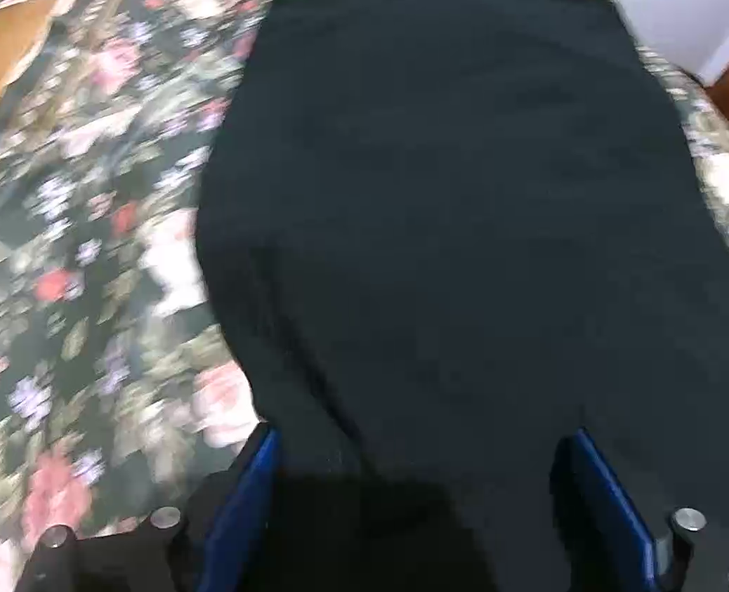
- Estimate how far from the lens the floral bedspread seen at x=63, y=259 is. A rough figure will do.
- 190 millimeters
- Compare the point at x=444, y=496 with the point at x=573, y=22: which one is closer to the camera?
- the point at x=444, y=496
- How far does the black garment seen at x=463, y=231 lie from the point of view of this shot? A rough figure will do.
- 159 millimeters
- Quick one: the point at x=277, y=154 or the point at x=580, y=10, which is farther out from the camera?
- the point at x=580, y=10
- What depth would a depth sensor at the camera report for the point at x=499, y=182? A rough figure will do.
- 170 millimeters
